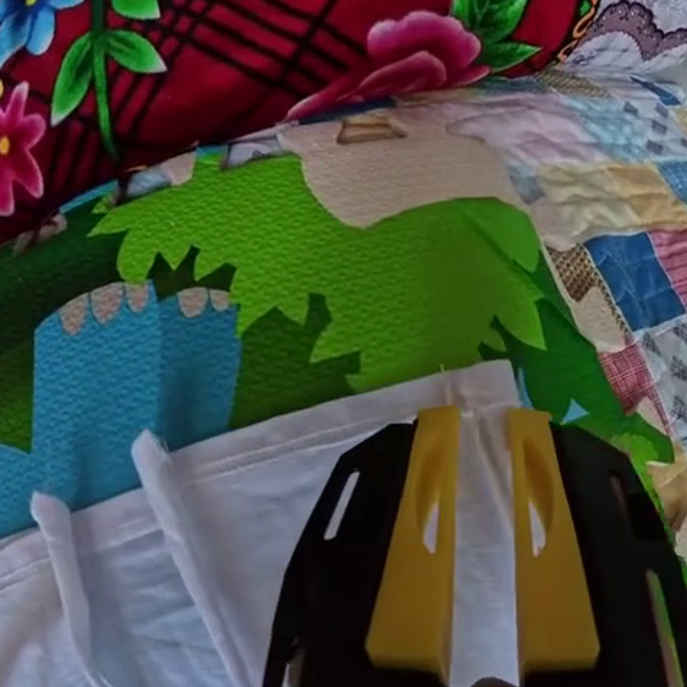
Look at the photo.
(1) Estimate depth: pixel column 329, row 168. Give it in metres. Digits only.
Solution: 0.257
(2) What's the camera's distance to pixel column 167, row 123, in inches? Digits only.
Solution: 8.8
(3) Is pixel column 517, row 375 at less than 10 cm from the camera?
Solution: no
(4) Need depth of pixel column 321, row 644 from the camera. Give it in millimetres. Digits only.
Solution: 57
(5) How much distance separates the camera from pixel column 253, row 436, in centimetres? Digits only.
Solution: 19.9
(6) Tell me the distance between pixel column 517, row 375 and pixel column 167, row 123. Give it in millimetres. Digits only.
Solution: 250
